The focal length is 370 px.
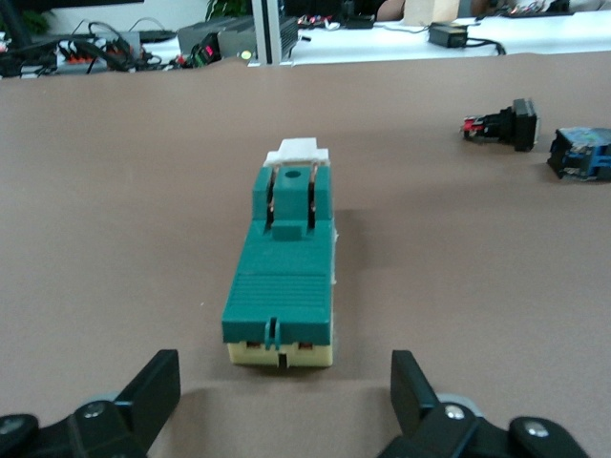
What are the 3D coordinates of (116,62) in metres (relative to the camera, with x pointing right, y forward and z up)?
(-0.363, 0.695, 0.324)

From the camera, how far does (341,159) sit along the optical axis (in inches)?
13.05

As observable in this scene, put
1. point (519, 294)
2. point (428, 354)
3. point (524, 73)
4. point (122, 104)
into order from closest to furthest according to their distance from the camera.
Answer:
point (428, 354) → point (519, 294) → point (122, 104) → point (524, 73)

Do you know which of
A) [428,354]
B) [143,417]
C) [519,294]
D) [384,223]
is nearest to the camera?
[143,417]

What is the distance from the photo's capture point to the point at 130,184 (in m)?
0.307

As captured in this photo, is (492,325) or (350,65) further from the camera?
(350,65)

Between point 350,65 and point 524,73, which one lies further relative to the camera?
point 350,65

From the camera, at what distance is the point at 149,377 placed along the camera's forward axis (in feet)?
0.419

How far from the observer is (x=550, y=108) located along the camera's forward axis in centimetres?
42.2

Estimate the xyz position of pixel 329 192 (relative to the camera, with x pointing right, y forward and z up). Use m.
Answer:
(0.012, 0.200, 0.022)

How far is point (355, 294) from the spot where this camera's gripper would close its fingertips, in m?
0.054

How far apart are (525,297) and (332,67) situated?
56.6cm

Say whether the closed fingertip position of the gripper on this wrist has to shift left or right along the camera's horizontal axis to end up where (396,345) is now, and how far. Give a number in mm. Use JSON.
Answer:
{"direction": "right", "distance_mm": 50}

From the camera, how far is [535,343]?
6.44 inches

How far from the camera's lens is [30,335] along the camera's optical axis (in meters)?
0.179

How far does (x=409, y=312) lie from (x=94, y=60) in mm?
791

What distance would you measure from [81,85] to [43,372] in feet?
2.001

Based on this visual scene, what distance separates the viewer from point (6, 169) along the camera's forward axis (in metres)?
0.345

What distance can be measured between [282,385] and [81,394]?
0.274ft

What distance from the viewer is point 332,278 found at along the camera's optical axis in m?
0.173

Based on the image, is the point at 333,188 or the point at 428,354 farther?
the point at 333,188

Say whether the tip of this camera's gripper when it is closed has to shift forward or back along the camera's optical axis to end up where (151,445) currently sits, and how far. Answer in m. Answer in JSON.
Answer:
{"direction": "back", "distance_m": 0.036}

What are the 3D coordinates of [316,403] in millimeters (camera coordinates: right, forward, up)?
(3, 145, -67)

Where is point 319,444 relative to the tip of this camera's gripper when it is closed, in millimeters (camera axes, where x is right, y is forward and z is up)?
(14, -32, -14)

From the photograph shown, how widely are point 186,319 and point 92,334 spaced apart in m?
0.045

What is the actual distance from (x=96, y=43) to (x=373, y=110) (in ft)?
1.986

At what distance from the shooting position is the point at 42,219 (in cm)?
26.8
